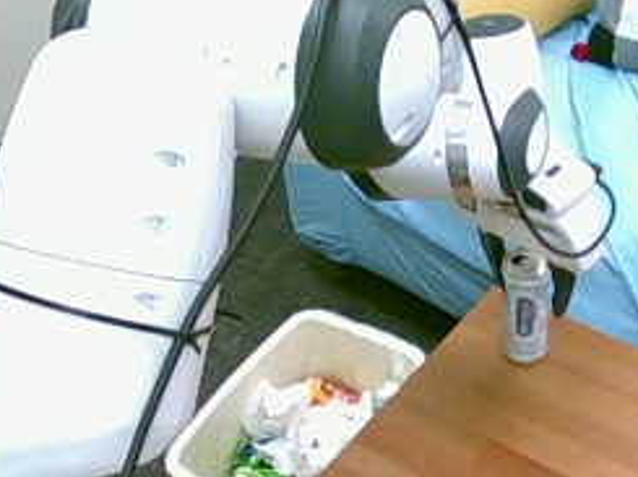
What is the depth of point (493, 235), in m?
1.15
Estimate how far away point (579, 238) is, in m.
1.02
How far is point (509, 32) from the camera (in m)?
0.92
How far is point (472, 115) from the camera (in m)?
0.90
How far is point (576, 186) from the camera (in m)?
1.00
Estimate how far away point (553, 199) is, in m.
0.99
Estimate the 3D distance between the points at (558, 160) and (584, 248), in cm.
9.1
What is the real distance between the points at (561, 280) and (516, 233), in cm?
6.9
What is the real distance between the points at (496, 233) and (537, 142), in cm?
23.8
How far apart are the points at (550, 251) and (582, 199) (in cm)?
7.2
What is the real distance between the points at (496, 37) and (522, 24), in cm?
3.2
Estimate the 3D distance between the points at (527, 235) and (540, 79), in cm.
17.7
